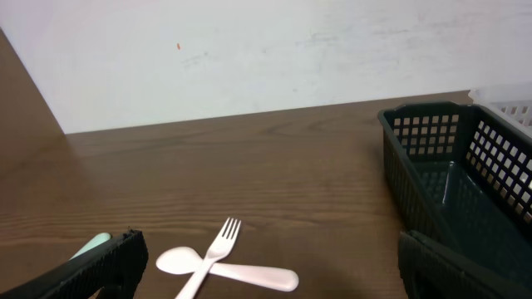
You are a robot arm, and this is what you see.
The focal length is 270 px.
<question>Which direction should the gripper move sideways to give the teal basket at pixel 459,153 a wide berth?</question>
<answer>left</answer>
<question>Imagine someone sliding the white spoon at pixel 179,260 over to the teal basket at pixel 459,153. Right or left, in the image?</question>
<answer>right</answer>
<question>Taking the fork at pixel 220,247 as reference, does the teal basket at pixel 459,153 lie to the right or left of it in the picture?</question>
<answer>right</answer>
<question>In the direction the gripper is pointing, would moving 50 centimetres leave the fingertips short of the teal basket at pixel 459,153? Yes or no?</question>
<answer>no</answer>
